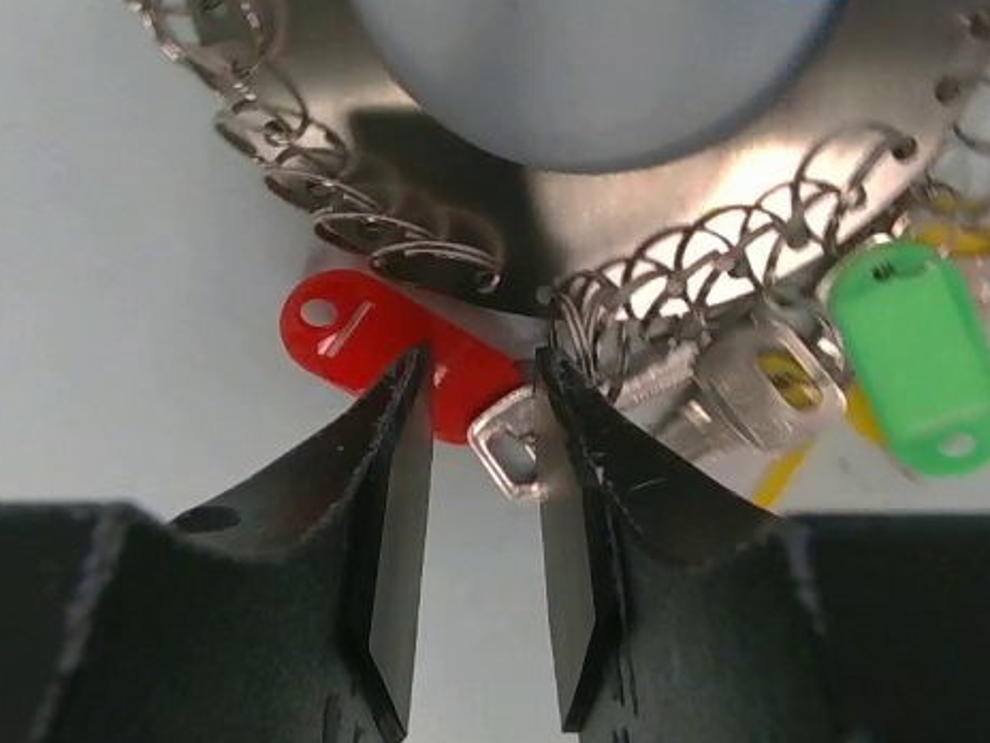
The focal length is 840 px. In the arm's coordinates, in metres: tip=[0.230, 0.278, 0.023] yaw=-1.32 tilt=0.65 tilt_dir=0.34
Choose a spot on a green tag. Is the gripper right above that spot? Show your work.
Green tag: pixel (903, 310)
Spot straight below the gripper: (483, 365)
Error right in the image ~ 0.074 m
Error up in the image ~ 0.011 m
Image right, in the arm's axes = (cos(yaw), sin(yaw)) = (cos(-1.32), sin(-1.32)) = (0.248, -0.969)
Image up, in the arm's axes = (-sin(yaw), cos(yaw)) = (0.969, 0.248)
Move = error right * image right + error up * image up = 0.074 * (0.248, -0.969) + 0.011 * (0.969, 0.248) = (0.029, -0.069) m
Target = tip + move = (0.230, 0.278) + (0.029, -0.069) = (0.259, 0.209) m
Length of the move = sqrt(0.029**2 + (-0.069)**2) = 0.075 m
Lined up (within 0.02 m)? 0.075 >= 0.02, so no
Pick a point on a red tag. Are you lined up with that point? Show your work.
Red tag: pixel (348, 323)
Spot straight below the gripper: (483, 365)
Error right in the image ~ -0.024 m
Error up in the image ~ 0.008 m
Image right, in the arm's axes = (cos(yaw), sin(yaw)) = (cos(-1.32), sin(-1.32)) = (0.248, -0.969)
Image up, in the arm's axes = (-sin(yaw), cos(yaw)) = (0.969, 0.248)
Move = error right * image right + error up * image up = -0.024 * (0.248, -0.969) + 0.008 * (0.969, 0.248) = (0.002, 0.025) m
Target = tip + move = (0.230, 0.278) + (0.002, 0.025) = (0.232, 0.303) m
Length of the move = sqrt(0.002**2 + 0.025**2) = 0.025 m
Lined up (within 0.02 m)? 0.025 >= 0.02, so no
